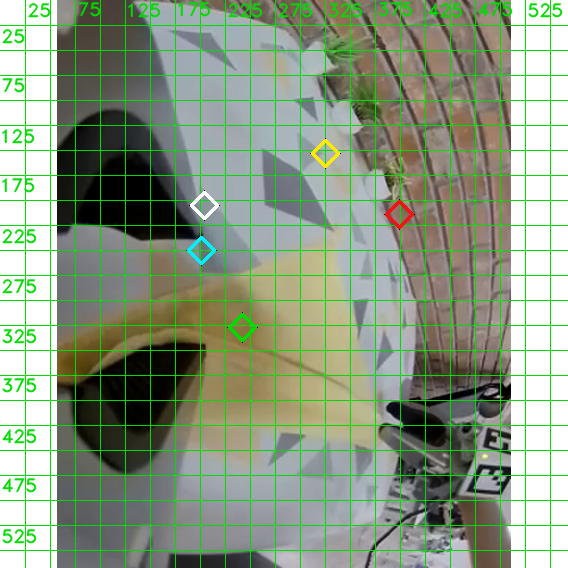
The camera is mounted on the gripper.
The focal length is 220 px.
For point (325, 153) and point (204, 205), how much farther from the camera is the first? approximately 14.9cm
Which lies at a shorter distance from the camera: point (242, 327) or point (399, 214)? point (242, 327)
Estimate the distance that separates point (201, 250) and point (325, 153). approximately 25.4cm
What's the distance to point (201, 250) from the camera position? approximately 13.4cm
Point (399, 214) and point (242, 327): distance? approximately 48.0cm
